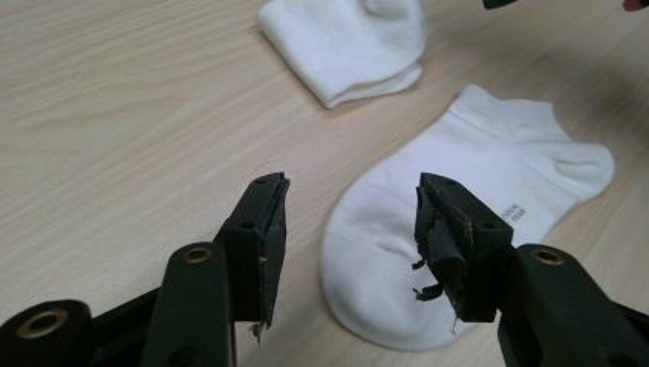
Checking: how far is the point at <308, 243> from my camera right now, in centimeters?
14.5 cm
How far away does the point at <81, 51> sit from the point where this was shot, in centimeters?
18.3 cm
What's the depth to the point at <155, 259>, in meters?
0.132 m
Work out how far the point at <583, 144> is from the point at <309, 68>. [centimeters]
16.9 cm
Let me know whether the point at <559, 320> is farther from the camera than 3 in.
nope
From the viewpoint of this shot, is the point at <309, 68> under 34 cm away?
yep
